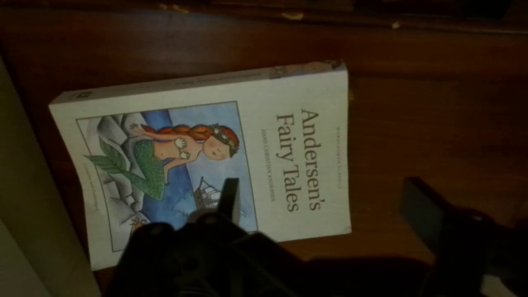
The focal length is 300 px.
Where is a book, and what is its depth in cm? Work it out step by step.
Position in the image: (163, 136)
Opposite edges: (80, 180), (346, 148)
Apparent size = √((346 − 80)² + (180 − 148)²) = 268 px
Real size ≈ 19.9 cm
Distance from the camera = focal length × real size / apparent size = 300 × 19.9 / 268 = 22.3 cm
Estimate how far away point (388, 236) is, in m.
0.295
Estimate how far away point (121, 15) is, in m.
0.196
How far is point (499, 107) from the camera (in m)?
0.224
